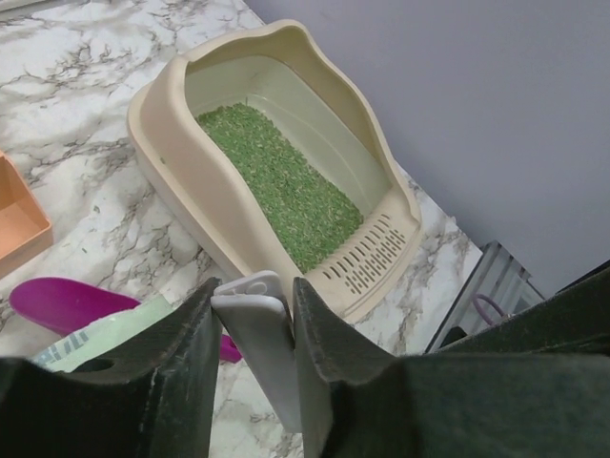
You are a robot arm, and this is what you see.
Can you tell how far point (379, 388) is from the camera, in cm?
It's about 3.8 cm away.

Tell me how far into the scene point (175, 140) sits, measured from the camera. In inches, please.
Its depth is about 15.8 in.

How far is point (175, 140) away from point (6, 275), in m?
That's roughly 0.216 m.

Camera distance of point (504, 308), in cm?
Estimated at 70.0 cm.

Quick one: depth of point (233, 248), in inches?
Approximately 16.7 in.

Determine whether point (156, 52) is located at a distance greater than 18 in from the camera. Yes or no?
Yes

